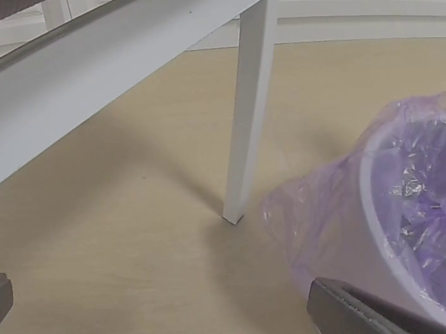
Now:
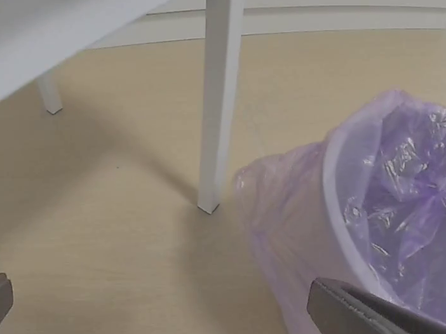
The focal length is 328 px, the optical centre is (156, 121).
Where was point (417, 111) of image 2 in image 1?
[439, 129]
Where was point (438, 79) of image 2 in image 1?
out of view
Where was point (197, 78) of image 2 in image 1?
[221, 88]
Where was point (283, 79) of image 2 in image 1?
[305, 90]
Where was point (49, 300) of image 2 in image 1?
[79, 307]
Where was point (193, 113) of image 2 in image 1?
[217, 124]
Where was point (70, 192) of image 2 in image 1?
[98, 201]
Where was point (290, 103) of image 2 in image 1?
[312, 114]
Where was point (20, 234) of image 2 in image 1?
[49, 242]
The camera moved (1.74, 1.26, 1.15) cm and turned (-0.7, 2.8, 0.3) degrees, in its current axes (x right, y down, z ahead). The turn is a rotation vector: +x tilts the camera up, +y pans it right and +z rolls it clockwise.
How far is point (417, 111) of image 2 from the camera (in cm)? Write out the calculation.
Match in image 1: (439, 129)
Lens distortion: too large to triangulate
Depth by eye ≈ 26.1 cm
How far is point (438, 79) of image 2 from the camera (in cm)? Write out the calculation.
Match in image 1: out of view, so can't triangulate
Depth by eye ≈ 65.9 cm
